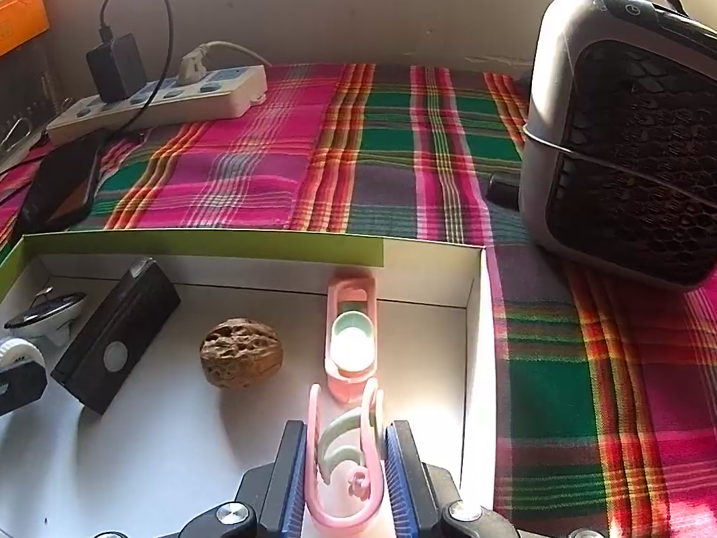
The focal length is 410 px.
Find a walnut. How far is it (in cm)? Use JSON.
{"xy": [239, 350], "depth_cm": 13.7}
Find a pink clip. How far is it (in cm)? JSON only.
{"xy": [351, 471], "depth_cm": 11.0}
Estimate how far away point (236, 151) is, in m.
0.265
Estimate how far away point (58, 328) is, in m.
0.167
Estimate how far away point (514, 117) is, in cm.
28.8
